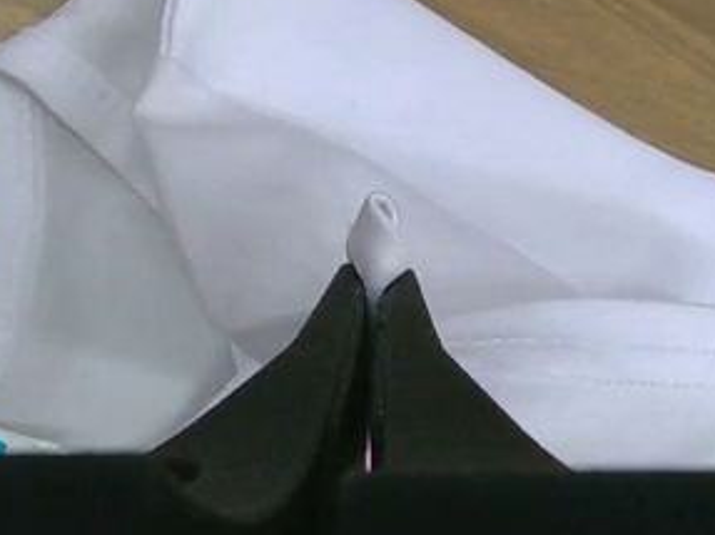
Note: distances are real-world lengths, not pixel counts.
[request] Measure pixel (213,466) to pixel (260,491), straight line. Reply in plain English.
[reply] The distance separating pixel (213,466) and pixel (260,491) is roughly 9 mm.
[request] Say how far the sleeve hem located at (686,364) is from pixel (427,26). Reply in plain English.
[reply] The sleeve hem located at (686,364) and pixel (427,26) are 107 mm apart.
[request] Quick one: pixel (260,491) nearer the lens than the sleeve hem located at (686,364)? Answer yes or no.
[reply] yes
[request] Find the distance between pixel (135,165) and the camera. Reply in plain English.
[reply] In this image, the depth of pixel (135,165) is roughly 237 mm.
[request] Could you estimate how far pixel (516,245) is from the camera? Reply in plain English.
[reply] The camera is separated from pixel (516,245) by 261 mm.
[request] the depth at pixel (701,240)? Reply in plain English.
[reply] Pixel (701,240) sits 273 mm from the camera.
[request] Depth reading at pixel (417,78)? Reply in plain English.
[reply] Judging by eye, pixel (417,78) is 250 mm from the camera.
